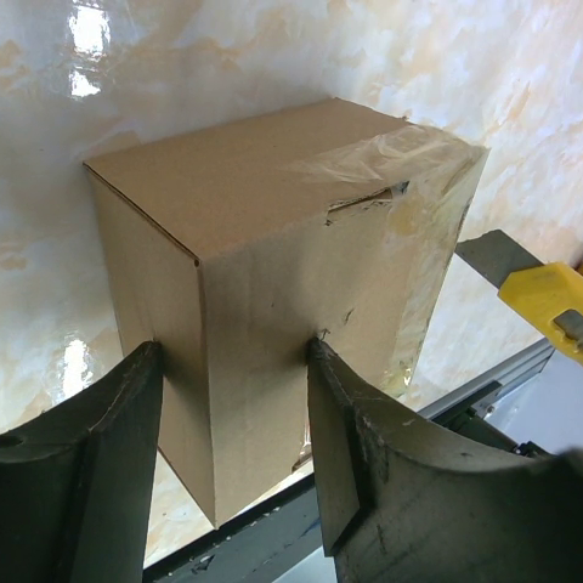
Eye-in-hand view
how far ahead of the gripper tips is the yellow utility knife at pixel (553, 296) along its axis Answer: 0.011m
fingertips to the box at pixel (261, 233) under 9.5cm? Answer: Yes
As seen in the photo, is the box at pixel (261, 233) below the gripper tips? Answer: No
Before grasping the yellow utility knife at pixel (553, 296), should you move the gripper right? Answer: Yes
